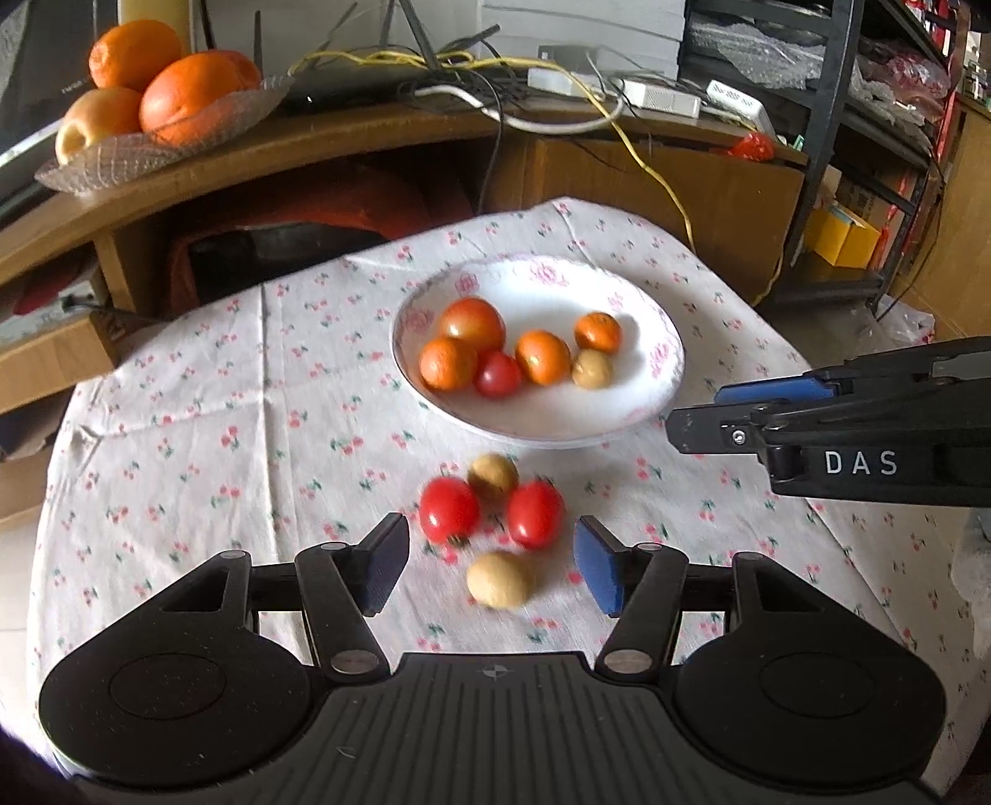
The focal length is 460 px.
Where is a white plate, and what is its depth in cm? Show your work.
Position in the image: (672, 366)
Endpoints: (392, 352), (684, 352)
Apparent size = 684 - 392 = 292 px
True size ≈ 17.6 cm
Distance = focal length * true size / apparent size = 460 * 17.6 / 292 = 27.7 cm
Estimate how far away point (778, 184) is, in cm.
48.5
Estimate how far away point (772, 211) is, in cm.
51.6
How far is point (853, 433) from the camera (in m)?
0.083
